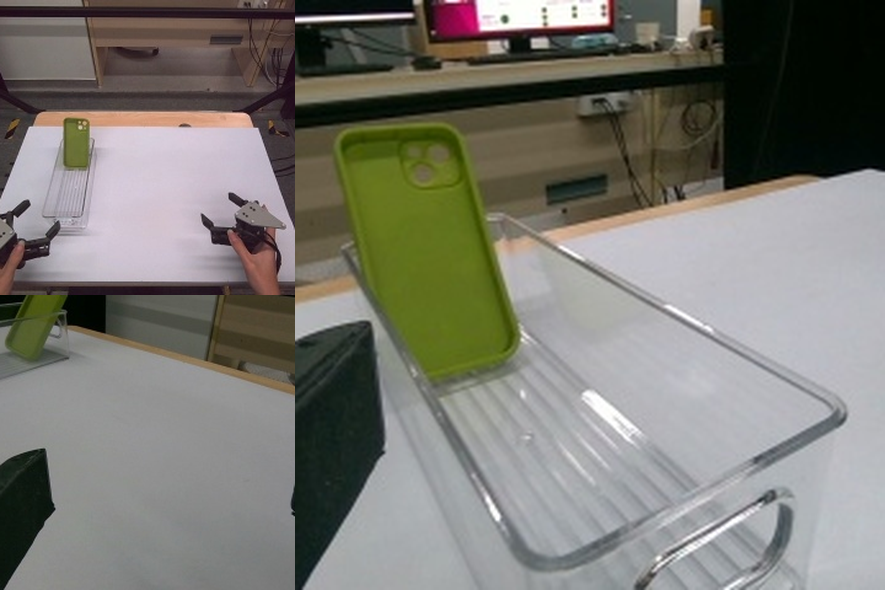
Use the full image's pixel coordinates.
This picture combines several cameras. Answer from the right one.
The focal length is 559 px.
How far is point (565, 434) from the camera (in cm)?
26.4
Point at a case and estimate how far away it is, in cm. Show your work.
Position in the image: (427, 252)
Endpoints: (389, 125), (463, 374)
Size in pixels = √((463 - 389)² + (374 - 125)²) = 260 px
Physical size ≈ 15.4 cm
Distance from the camera = focal length × physical size / size in pixels = 559 × 15.4 / 260 = 33.1 cm
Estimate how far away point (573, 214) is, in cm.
174.1
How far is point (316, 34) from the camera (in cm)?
162.9
